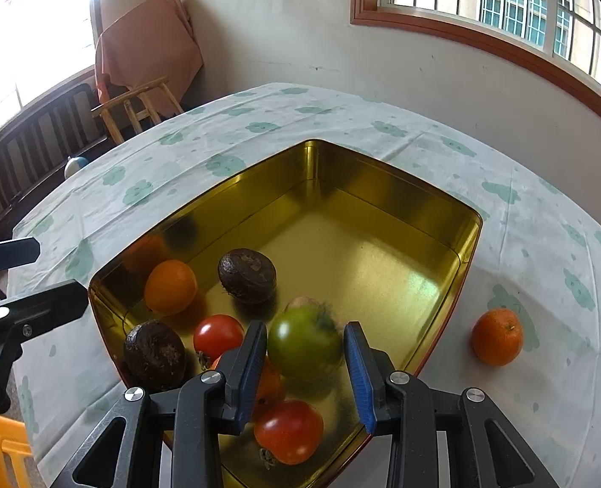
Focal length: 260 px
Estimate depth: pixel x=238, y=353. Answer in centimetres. 9.0 centimetres
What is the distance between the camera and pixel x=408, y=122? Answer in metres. 0.415 metres
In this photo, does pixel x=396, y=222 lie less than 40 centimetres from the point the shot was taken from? yes
